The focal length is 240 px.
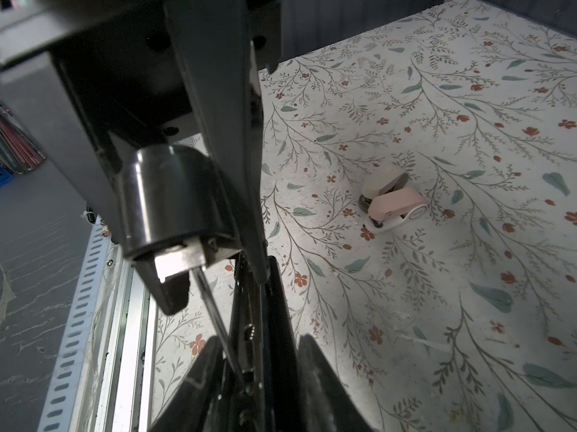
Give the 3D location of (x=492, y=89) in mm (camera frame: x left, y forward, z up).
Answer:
(-307, 405, 181)

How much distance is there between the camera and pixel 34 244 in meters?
0.370

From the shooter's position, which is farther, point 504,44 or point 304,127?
point 504,44

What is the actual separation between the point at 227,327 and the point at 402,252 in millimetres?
211

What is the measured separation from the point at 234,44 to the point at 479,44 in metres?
0.596

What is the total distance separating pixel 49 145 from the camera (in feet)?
0.198

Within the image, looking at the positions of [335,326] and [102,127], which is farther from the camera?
[335,326]

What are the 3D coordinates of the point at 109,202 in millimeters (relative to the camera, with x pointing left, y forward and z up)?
(53, 66, 4)

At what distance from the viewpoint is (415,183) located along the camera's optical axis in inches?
13.18

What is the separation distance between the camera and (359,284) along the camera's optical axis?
27.5 centimetres

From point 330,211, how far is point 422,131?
18.7cm

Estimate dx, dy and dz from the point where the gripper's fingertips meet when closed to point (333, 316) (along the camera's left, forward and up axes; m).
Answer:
(-0.057, 0.166, -0.049)

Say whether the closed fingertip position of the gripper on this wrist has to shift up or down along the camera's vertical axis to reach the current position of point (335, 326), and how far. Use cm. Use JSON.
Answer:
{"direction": "down", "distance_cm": 5.6}

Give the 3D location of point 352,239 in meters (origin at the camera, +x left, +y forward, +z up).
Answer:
(-0.074, 0.304, -0.027)

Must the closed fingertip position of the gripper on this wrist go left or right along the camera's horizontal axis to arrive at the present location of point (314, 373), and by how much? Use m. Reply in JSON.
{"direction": "right", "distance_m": 0.019}

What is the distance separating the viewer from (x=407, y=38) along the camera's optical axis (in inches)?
20.66

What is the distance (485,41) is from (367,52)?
0.645 ft

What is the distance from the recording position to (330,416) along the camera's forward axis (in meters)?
0.060

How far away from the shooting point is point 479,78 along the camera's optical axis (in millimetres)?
423

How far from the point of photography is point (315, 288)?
27.8 cm

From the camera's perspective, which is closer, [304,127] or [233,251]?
[233,251]

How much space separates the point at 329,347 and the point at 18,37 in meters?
0.275

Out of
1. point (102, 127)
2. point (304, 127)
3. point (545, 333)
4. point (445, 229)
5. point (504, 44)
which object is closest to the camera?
point (102, 127)

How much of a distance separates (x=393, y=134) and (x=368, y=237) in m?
0.175

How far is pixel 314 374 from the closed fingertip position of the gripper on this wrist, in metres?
0.030

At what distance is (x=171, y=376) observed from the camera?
247 mm

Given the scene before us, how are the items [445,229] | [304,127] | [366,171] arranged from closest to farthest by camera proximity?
[445,229], [366,171], [304,127]
